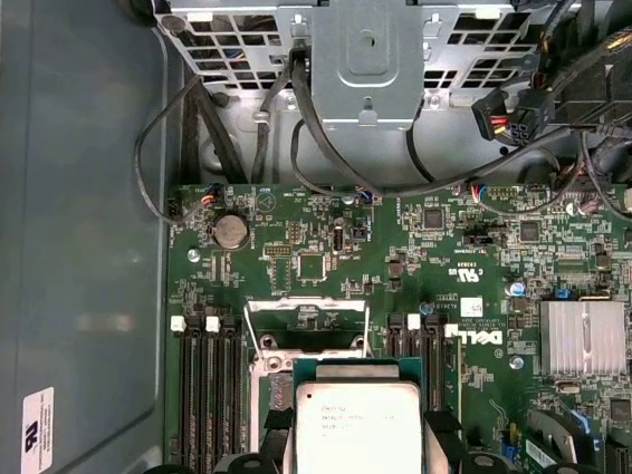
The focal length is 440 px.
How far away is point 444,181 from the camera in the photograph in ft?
0.860

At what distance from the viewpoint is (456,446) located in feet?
0.377

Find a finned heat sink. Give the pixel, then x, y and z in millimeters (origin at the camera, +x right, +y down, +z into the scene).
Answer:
(582, 336), at (153, 57, 244)

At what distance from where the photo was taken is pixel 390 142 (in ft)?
0.938

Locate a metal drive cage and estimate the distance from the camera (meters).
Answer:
[360, 49], 0.194 meters

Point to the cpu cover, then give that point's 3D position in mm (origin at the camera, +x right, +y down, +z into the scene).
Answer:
(278, 305), at (-22, 41, 268)

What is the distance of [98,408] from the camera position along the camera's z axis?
200 mm

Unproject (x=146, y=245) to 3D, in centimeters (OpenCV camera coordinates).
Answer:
(-9.6, 0.5, 25.3)

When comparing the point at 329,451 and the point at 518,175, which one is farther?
the point at 518,175

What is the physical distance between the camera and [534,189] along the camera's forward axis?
264 mm

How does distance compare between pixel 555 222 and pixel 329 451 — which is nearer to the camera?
pixel 329 451

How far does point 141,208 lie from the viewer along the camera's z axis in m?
0.246

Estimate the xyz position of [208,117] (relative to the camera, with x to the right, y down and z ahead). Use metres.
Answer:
(-0.069, -0.076, 0.287)

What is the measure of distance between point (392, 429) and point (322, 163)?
0.611ft

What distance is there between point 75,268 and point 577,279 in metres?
0.267

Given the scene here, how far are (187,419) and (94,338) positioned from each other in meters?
0.092

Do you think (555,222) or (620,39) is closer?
(620,39)

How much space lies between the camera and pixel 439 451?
0.381 feet

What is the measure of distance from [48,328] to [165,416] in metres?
0.122

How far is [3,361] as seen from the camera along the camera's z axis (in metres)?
0.146
